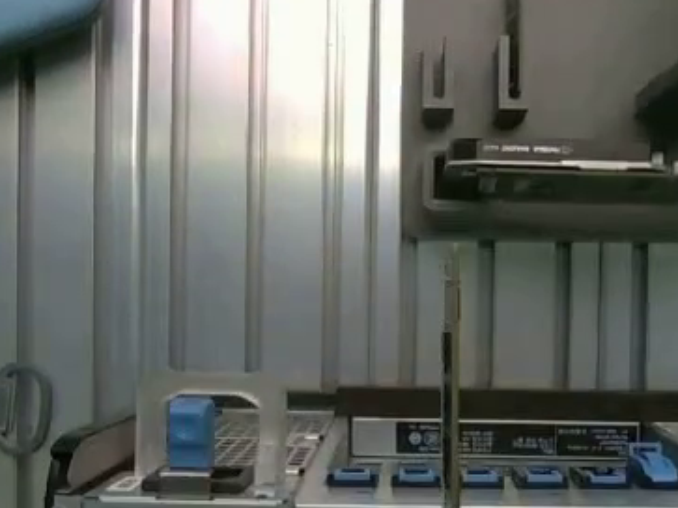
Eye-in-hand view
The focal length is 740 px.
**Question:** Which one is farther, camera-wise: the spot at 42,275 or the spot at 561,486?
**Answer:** The spot at 42,275

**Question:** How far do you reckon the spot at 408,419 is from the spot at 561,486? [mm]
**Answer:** Approximately 141 millimeters

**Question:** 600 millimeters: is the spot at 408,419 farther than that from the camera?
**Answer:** No

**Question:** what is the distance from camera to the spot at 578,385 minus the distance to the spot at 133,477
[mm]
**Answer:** Approximately 123 millimeters

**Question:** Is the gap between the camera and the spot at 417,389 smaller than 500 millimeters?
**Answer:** Yes

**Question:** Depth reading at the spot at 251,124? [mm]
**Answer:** Approximately 388 millimeters

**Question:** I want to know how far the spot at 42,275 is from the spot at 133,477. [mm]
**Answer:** Approximately 183 millimeters

